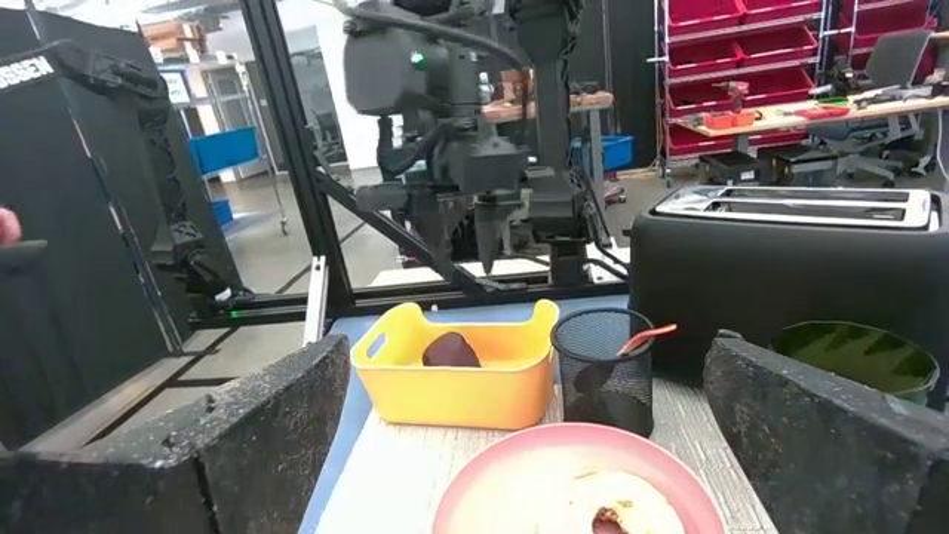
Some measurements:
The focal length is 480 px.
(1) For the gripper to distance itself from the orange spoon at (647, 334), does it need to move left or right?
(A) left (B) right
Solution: A
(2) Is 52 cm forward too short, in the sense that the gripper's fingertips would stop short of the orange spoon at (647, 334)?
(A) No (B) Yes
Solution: A
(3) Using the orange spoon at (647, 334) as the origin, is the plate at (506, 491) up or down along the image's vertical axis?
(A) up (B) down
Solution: B
